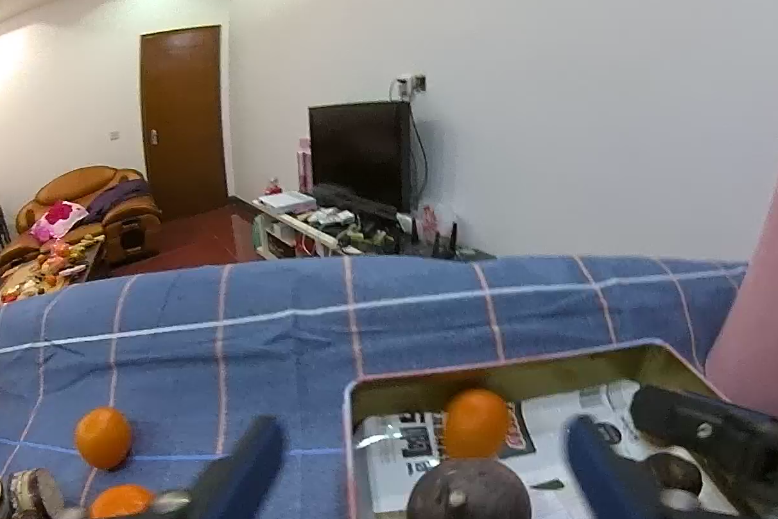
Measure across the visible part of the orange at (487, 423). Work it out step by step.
Real size ≈ 3.5 cm
Edges: (443, 423), (511, 423)
Size in pixels = 511 - 443 = 68 px
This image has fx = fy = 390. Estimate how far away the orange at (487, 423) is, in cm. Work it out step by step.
Depth = focal length * real size / size in pixels = 390 * 3.5 / 68 = 20.1 cm
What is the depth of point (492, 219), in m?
1.363
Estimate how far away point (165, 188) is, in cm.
336.0
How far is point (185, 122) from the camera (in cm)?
322.4
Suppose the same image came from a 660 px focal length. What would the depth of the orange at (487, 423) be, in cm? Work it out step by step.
Depth = focal length * real size / size in pixels = 660 * 3.5 / 68 = 34.0 cm
